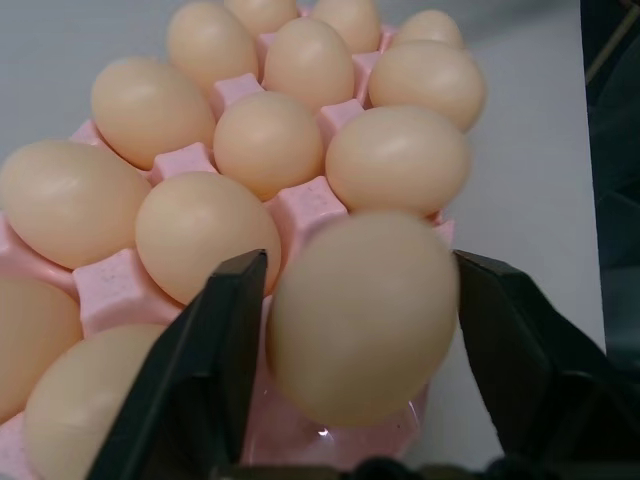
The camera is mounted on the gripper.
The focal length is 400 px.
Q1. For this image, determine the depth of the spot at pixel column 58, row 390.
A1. 78 millimetres

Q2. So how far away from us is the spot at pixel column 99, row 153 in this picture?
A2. 118 millimetres

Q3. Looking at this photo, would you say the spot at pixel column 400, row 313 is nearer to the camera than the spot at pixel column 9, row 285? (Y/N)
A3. Y

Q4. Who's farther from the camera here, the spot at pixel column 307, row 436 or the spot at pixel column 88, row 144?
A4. the spot at pixel column 88, row 144

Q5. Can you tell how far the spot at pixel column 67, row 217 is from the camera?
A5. 105 millimetres

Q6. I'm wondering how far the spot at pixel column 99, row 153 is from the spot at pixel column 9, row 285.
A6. 44 millimetres

